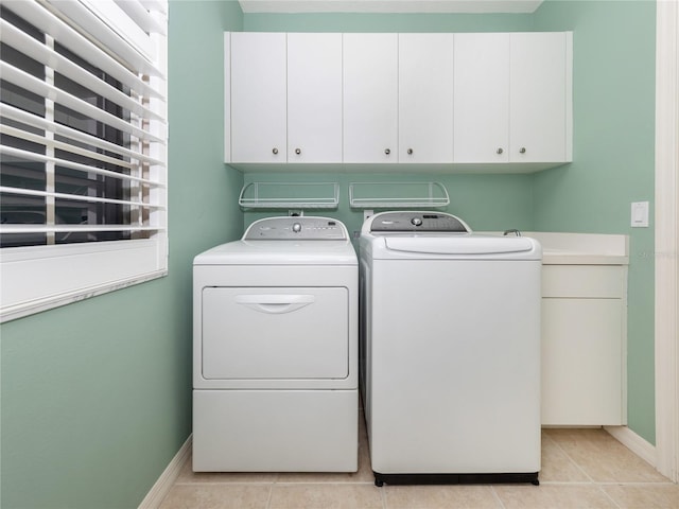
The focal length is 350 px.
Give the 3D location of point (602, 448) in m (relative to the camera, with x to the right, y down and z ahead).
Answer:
(1.23, 0.91, 1.66)

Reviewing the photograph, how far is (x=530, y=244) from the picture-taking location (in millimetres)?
1385

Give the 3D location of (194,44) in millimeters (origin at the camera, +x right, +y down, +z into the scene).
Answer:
(-642, -934, 1570)

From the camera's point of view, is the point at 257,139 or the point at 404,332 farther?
the point at 257,139

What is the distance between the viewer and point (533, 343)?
1.39 metres

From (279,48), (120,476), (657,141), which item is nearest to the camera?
(120,476)

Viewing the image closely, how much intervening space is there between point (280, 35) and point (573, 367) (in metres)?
2.32

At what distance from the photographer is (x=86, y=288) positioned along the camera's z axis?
0.93m

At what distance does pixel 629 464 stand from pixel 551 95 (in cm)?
189

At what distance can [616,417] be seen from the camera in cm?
166

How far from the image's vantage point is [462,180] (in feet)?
7.92

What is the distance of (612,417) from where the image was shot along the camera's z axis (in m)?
1.66

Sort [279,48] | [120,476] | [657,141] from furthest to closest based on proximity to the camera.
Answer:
[279,48] > [657,141] > [120,476]

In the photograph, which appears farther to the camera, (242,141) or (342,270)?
(242,141)

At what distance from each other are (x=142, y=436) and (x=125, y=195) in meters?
0.83

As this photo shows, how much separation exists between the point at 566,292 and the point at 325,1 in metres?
2.20

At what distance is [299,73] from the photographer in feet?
6.63

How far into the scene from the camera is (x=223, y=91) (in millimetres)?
1996

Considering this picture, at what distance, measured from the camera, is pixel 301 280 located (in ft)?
4.55

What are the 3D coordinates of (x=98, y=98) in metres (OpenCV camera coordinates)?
(-0.77, -0.50, 1.13)

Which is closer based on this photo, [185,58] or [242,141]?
[185,58]

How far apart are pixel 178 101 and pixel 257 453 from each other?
1.45 metres

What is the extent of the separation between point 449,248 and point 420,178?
117cm
